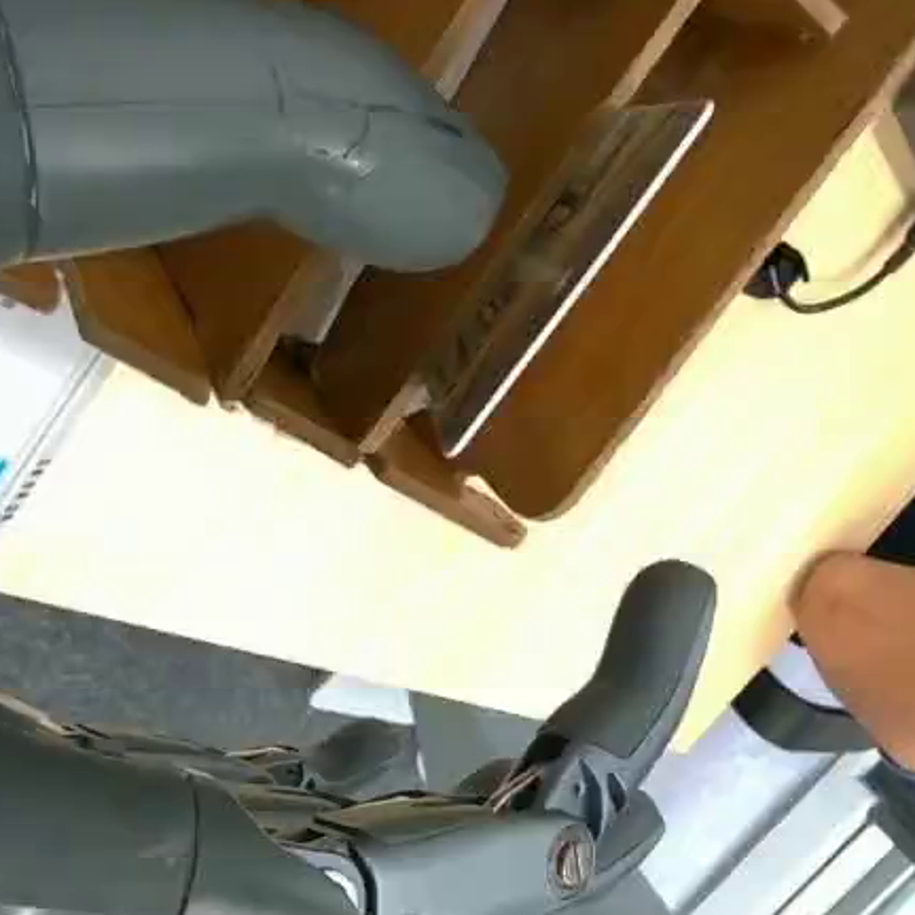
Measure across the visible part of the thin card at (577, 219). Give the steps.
Real size ≈ 5.4 cm
Edges: (434, 417), (662, 103)
Size in pixels = √((662 - 434)² + (417 - 103)²) = 388 px
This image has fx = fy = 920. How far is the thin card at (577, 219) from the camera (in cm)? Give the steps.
Distance from the camera = focal length · real size / size in pixels = 920 · 5.4 / 388 = 12.8 cm
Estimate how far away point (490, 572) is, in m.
0.383
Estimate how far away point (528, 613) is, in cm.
41.4
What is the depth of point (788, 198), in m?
0.149
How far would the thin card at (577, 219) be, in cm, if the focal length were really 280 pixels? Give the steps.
Distance from the camera = focal length · real size / size in pixels = 280 · 5.4 / 388 = 3.9 cm
